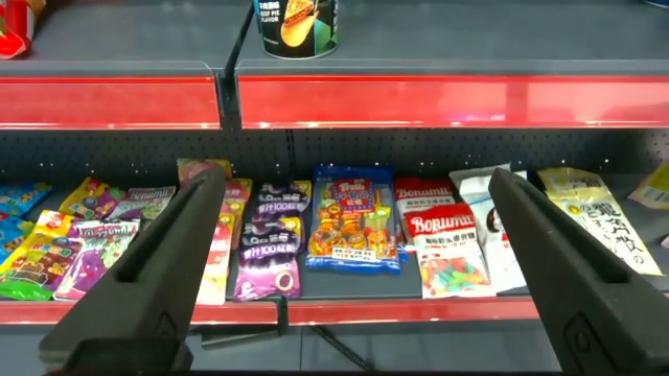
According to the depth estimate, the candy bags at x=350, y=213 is 630 millimetres from the camera.
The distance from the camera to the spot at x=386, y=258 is 579 millimetres.
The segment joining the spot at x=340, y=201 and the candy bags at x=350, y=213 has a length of 34 millimetres.
